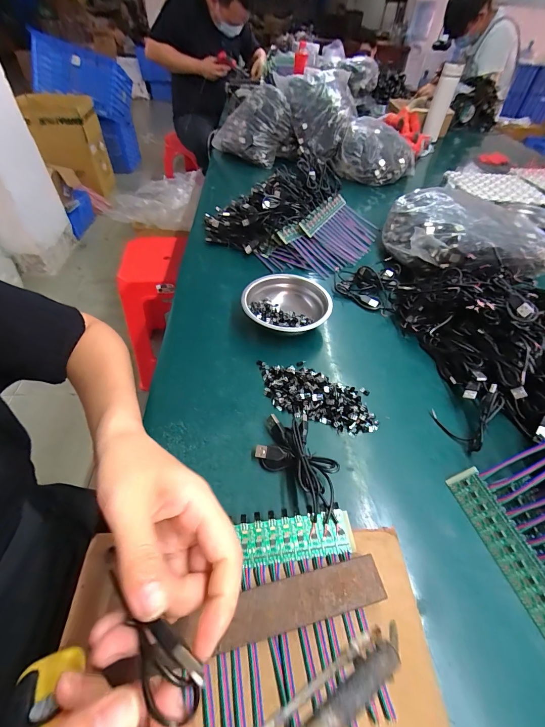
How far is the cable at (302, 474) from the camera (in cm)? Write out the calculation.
Endpoints: (269, 415), (335, 522)
True size ≈ 12.6 cm
Apparent size = √((335 − 269)² + (522 − 415)²) = 126 px
Focal length ≈ 310 px
Depth = focal length × true size ÷ apparent size = 310 × 12.6 ÷ 126 = 31.0 cm
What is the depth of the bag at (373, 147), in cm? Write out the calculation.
Endpoints: (332, 160), (415, 160)
True size ≈ 22.8 cm
Apparent size = 415 − 332 = 83 px
Depth = focal length × true size ÷ apparent size = 310 × 22.8 ÷ 83 = 85.2 cm
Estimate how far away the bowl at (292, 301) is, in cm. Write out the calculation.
Endpoints: (242, 291), (331, 314)
True size ≈ 13.6 cm
Apparent size = √((331 − 242)² + (314 − 291)²) = 92 px
Depth = focal length × true size ÷ apparent size = 310 × 13.6 ÷ 92 = 45.8 cm
